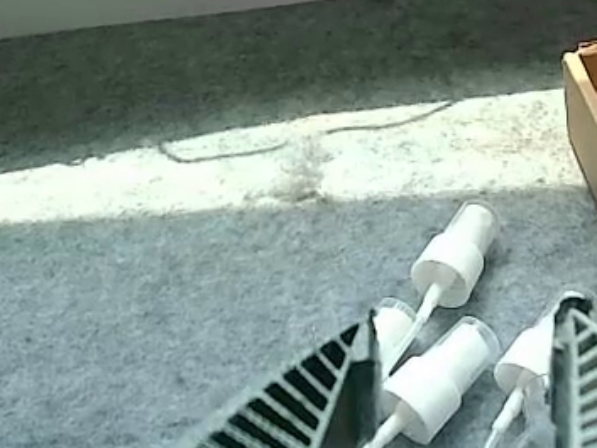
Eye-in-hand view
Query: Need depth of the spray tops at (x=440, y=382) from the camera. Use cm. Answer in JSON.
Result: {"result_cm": 23.7}
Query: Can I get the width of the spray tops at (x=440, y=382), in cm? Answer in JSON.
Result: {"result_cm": 1.9}
